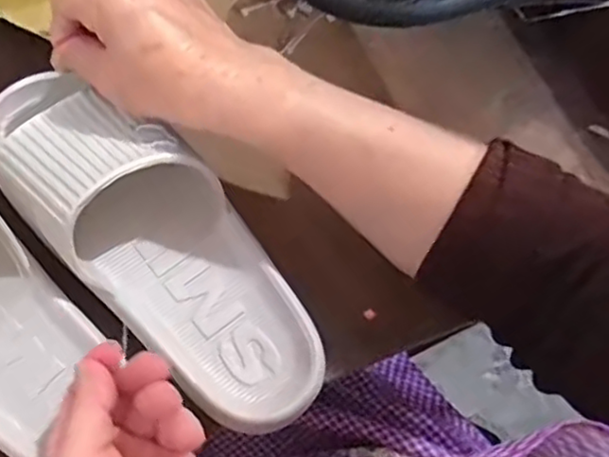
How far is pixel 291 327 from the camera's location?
0.382 metres

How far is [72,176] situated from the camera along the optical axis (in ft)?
1.128

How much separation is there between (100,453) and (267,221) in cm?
19.3

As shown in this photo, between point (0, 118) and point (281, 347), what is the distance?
0.747ft

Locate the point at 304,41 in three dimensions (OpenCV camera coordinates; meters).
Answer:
(-0.006, -0.122, 0.472)

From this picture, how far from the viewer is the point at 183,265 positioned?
1.285 feet

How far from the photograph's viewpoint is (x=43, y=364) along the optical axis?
1.157 ft

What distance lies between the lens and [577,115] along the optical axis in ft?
1.690

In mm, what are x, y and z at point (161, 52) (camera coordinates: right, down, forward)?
(-75, -88, 341)

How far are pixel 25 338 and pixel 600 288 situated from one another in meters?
0.292

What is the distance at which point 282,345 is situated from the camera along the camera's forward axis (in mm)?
380

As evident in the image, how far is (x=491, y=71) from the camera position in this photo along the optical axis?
49.1 cm

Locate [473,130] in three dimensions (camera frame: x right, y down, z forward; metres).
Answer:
(0.103, -0.061, 0.484)

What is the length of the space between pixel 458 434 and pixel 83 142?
0.405 m

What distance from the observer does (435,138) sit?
363 millimetres

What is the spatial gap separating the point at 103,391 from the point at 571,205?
234mm

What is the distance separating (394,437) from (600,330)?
26.1 centimetres

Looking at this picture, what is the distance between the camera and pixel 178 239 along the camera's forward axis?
15.64 inches
